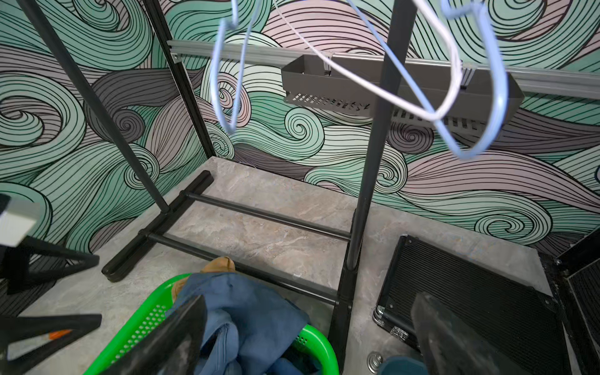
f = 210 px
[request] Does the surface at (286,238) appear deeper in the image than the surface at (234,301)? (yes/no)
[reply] yes
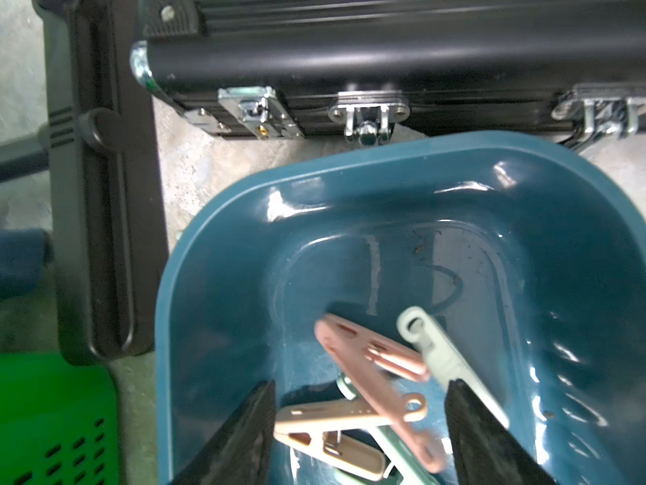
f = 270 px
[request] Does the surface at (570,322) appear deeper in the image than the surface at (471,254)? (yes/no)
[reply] no
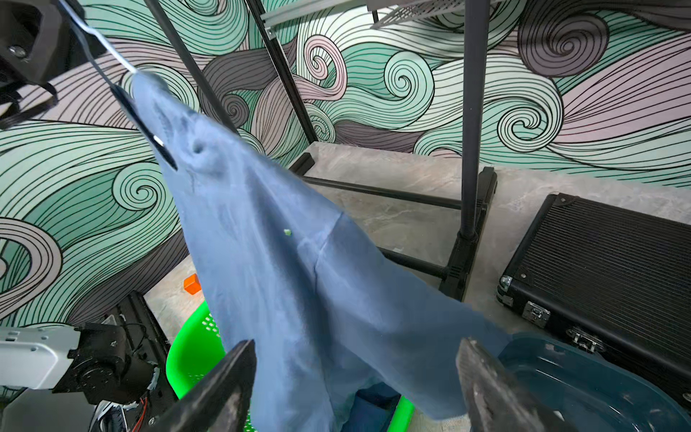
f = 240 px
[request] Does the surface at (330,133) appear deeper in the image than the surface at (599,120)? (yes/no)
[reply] yes
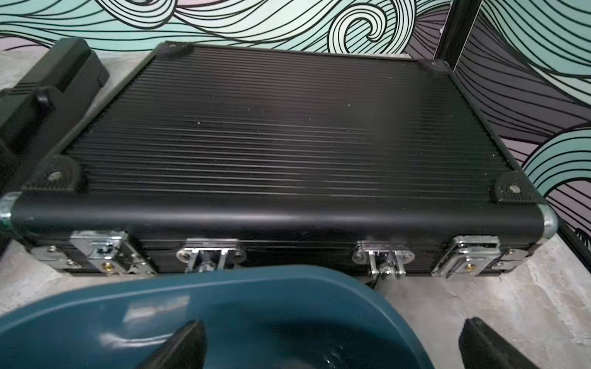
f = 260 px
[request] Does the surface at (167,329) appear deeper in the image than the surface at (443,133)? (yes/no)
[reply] no
